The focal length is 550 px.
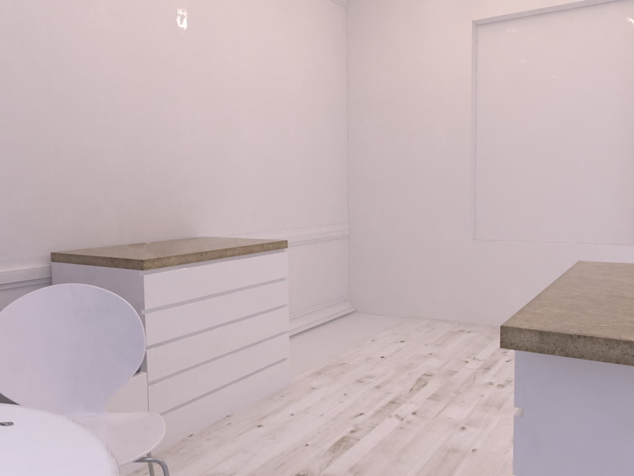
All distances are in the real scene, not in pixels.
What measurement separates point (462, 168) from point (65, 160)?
3070 millimetres

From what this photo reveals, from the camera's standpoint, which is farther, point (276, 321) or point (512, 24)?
point (512, 24)

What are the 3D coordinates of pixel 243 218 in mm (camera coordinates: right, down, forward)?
(-523, -138, 3882)

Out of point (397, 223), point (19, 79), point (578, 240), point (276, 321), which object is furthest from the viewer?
point (397, 223)

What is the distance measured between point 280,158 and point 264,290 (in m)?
1.54

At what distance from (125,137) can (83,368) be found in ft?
5.49

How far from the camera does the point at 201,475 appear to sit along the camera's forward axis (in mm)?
2176

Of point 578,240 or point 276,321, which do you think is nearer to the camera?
point 276,321

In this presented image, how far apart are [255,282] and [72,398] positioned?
1332mm

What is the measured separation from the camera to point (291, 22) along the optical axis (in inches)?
169

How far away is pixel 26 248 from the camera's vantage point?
2.57 m

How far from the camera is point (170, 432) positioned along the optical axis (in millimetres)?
2437

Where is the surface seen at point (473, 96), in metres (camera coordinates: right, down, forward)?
(1.29, -1.17, 4.53)

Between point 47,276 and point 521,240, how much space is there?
3.49 m

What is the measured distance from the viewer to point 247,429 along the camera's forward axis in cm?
260

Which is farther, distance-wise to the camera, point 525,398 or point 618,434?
point 525,398

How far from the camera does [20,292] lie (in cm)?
255

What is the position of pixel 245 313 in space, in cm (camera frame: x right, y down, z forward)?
(-37, 39, 285)

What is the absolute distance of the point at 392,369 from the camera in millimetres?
3443

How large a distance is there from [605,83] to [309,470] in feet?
11.6

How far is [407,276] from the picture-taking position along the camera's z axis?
490cm

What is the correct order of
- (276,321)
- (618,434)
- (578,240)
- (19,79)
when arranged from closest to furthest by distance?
1. (618,434)
2. (19,79)
3. (276,321)
4. (578,240)

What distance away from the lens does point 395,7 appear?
4763 mm
